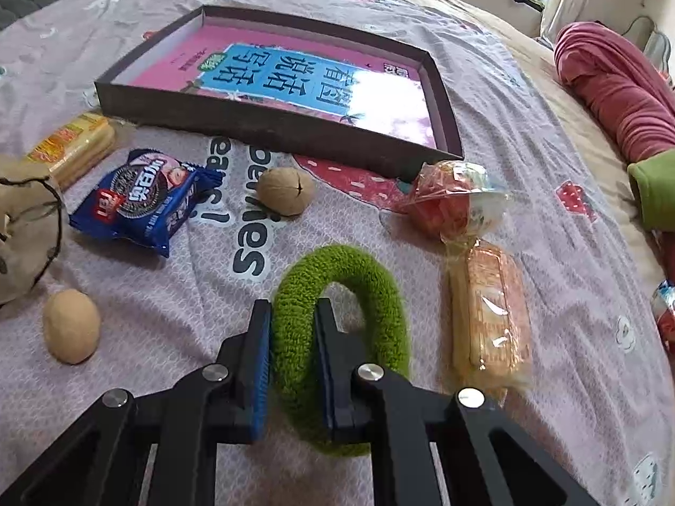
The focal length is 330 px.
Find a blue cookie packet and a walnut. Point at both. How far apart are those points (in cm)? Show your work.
Blue cookie packet: at (142, 199), depth ≈ 16.3 cm
Walnut: at (286, 192), depth ≈ 18.3 cm
Gap across the image ≈ 7.7 cm
Depth gap = 18.3 − 16.3 = 2.0 cm
Straight-line distance = √(gap across the image² + depth gap²) = √(7.7² + 2.0²) = 8.0 cm
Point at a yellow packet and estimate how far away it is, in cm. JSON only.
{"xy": [76, 145], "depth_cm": 17.8}
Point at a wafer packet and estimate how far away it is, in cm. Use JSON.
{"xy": [489, 316], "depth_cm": 13.4}
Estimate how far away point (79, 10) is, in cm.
40.0
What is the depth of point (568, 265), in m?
0.20
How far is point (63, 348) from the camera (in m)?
0.11
